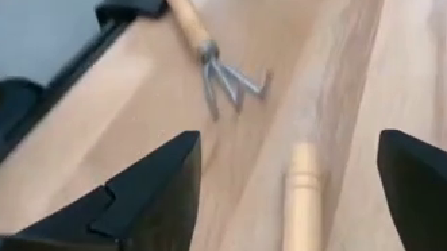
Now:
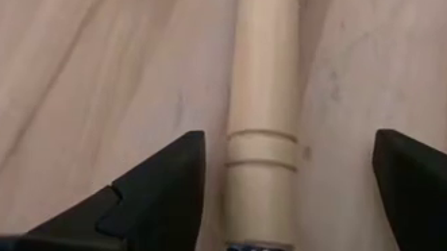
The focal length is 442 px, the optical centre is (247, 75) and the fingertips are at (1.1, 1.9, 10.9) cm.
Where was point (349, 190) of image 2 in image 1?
out of view
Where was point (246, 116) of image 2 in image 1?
out of view
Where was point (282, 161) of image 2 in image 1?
out of view
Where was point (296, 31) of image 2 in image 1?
[320, 216]
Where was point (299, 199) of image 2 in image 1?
out of view
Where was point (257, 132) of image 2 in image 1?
out of view
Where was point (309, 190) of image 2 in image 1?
out of view
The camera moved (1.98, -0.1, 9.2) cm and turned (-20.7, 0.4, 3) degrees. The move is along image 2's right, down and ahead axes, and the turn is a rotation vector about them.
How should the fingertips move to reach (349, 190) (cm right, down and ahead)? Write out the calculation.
In image 1: out of view, so can't triangulate
Depth ≈ 10.8 cm
Right of the camera = (x - centre x) × depth / focal length = (349 - 247) × 10.8 / 442 = 2.5 cm
Down from the camera = (y - centre y) × depth / focal length = (190 - 75) × 10.8 / 442 = 2.8 cm
Offset = (right, down, depth) - fingertips = (2.5, 2.8, 10.8) - (1.1, 1.9, 10.9) = (1.4, 0.9, -0.1) cm
If I closed now, would that point be between the fingertips? yes
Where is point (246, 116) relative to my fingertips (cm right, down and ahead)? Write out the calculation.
In image 1: out of view, so can't triangulate
Depth ≈ 10.5 cm
Right of the camera = (x - centre x) × depth / focal length = (246 - 247) × 10.5 / 442 = 0.0 cm
Down from the camera = (y - centre y) × depth / focal length = (116 - 75) × 10.5 / 442 = 1.0 cm
Offset = (right, down, depth) - fingertips = (0.0, 1.0, 10.5) - (1.1, 1.9, 10.9) = (-1.1, -0.9, -0.4) cm
If I closed now, would that point be between the fingertips? yes
